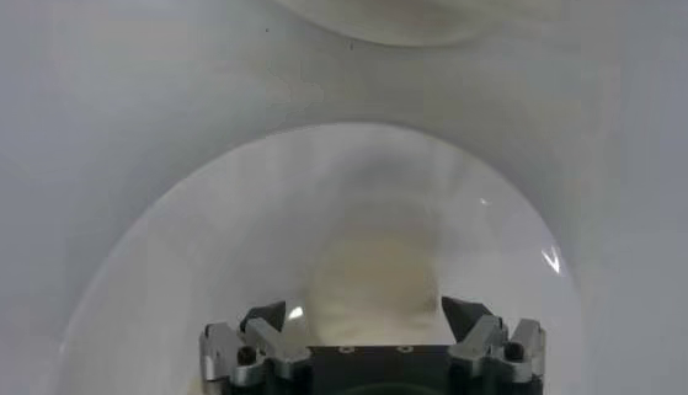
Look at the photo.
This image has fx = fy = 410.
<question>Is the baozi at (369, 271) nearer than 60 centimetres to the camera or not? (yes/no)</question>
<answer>yes</answer>
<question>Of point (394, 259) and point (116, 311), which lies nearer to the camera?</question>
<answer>point (116, 311)</answer>
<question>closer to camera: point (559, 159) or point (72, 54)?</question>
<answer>point (72, 54)</answer>
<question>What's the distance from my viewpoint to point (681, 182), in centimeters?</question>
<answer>32.5 centimetres</answer>
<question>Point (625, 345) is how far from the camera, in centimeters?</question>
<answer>30.7 centimetres</answer>
